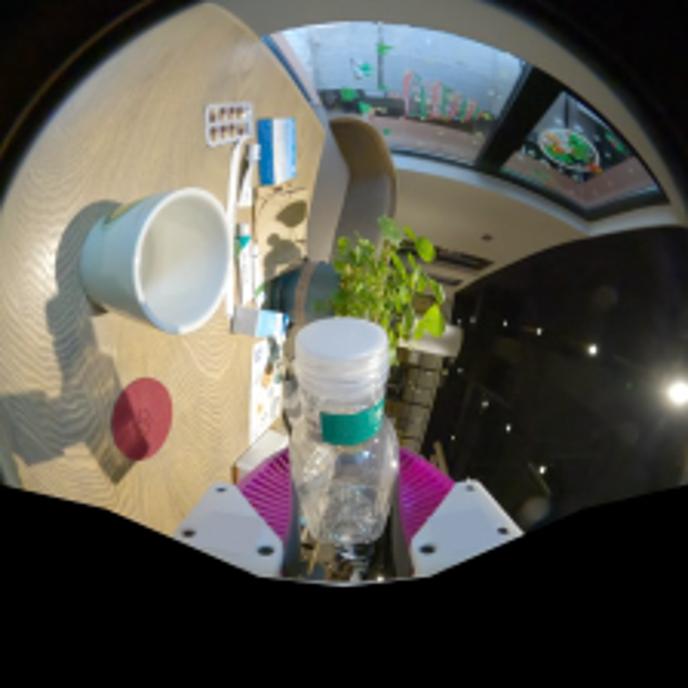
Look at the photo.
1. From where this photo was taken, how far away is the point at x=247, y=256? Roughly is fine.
Approximately 0.3m.
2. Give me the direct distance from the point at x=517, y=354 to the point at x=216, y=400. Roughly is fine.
Approximately 4.0m.
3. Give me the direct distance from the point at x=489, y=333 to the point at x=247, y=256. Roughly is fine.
Approximately 5.0m.
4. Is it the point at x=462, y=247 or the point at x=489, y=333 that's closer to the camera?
The point at x=462, y=247.
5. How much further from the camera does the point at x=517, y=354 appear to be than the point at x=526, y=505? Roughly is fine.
Approximately 1.1m.
